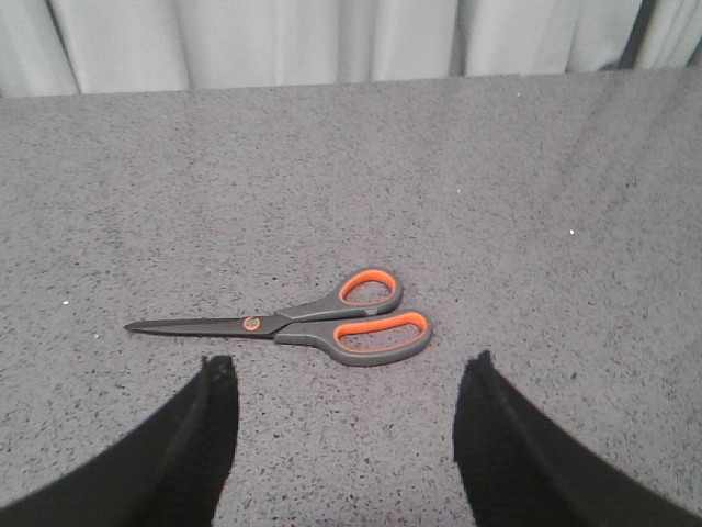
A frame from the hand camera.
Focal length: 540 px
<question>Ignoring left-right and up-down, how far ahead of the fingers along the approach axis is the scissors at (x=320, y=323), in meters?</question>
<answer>Roughly 0.222 m ahead of the tips.</answer>
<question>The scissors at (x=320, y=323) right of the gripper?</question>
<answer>No.</answer>
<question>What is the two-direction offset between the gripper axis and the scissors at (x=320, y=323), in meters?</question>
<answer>It's 0.017 m left and 0.106 m down in the gripper's frame.</answer>
